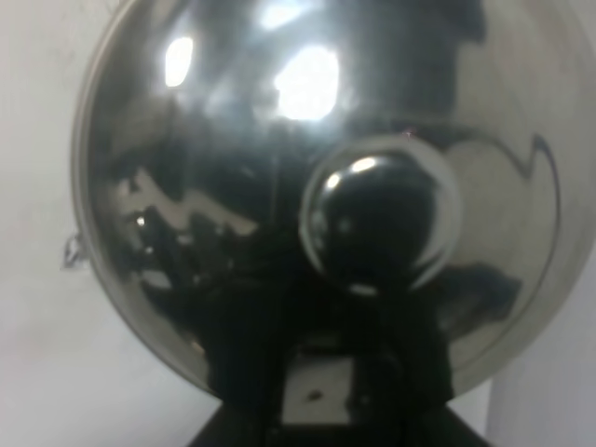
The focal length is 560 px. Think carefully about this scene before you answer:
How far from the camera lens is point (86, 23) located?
17.0 centimetres

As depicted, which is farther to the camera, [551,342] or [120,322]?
[551,342]

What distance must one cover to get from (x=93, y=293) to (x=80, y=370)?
0.98 inches

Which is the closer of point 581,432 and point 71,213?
point 71,213

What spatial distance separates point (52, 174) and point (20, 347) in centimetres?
5.3

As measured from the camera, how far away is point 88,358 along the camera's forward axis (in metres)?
0.182

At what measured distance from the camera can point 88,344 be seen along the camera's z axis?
0.596 feet

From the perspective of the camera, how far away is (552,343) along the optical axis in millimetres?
306

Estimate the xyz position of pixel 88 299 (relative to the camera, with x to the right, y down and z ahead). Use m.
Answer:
(-0.066, 0.023, 0.180)

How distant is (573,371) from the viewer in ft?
1.030

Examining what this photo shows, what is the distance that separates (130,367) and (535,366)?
0.215 meters

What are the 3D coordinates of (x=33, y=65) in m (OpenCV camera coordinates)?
(-0.076, -0.047, 0.164)

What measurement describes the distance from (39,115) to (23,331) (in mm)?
65

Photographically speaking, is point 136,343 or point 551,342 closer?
point 136,343

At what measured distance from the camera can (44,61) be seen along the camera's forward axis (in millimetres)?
166

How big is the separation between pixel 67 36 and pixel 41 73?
1.3 cm

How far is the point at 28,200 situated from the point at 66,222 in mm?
12

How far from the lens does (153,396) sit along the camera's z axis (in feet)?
0.636

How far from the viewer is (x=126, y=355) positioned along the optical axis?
188mm

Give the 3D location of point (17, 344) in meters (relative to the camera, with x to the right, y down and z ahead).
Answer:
(-0.084, 0.035, 0.171)

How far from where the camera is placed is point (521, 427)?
0.300 meters
